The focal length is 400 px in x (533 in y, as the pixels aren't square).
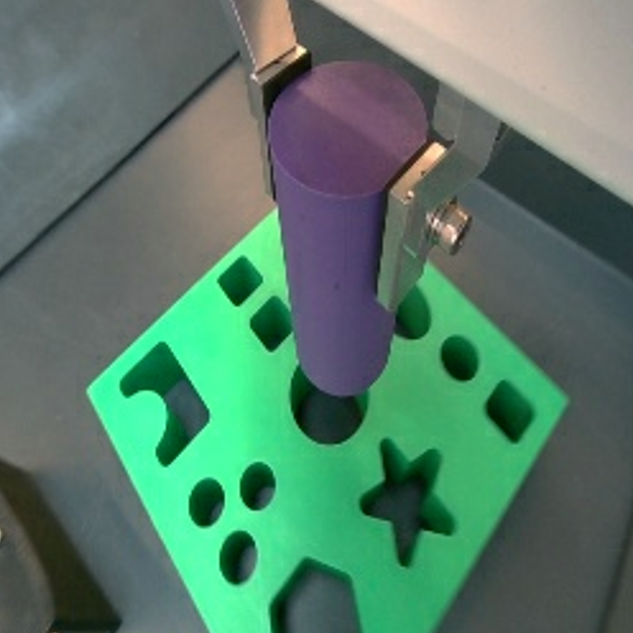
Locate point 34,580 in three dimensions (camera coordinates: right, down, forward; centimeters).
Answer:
(-15.6, 11.0, 21.8)

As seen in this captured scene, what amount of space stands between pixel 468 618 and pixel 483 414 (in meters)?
0.101

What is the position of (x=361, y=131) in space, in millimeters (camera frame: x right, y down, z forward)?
(14, -44, 126)

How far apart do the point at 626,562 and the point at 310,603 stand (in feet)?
0.686

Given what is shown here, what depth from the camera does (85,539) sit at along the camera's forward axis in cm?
28.3

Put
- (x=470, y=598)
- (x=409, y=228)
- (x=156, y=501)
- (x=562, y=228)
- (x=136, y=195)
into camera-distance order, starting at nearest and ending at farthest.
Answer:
1. (x=409, y=228)
2. (x=156, y=501)
3. (x=470, y=598)
4. (x=562, y=228)
5. (x=136, y=195)

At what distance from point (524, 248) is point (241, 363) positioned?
274 mm

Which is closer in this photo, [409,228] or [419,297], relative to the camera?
[409,228]

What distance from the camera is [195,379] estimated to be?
27.5 centimetres

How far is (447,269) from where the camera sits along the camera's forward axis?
0.365 m

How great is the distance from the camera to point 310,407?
31.1 centimetres

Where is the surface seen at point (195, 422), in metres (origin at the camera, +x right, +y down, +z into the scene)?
(-0.095, 0.062, 0.311)

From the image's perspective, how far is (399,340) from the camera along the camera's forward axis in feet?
0.924

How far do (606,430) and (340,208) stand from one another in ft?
0.984

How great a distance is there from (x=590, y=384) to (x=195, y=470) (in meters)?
0.307

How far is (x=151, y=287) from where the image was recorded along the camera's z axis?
1.199 feet

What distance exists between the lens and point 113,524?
0.286m

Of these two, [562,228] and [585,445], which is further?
[562,228]

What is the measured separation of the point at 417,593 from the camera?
221 mm

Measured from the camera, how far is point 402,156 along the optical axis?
12.0cm

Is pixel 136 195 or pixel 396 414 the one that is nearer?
pixel 396 414

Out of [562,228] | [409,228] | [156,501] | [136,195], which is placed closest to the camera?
[409,228]

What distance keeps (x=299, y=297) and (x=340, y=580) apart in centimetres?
18.0
